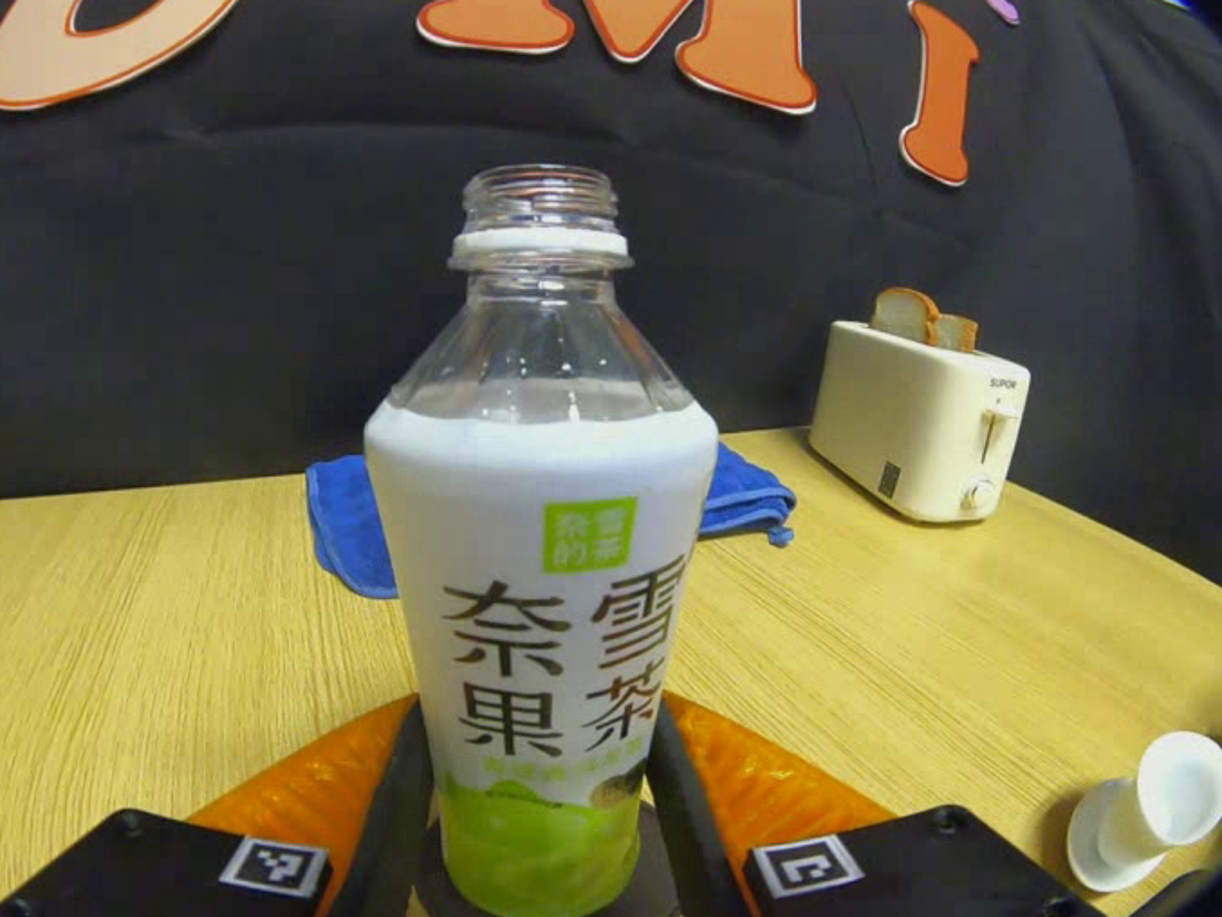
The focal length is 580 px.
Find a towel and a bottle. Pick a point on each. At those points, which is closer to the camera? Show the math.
Towel: pixel (748, 500), depth ≈ 41.9 cm
Bottle: pixel (540, 428), depth ≈ 8.0 cm
Depths: 8.0 < 41.9
Closer: bottle
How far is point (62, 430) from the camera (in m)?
0.371
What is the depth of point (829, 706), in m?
0.240
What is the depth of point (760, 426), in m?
0.640
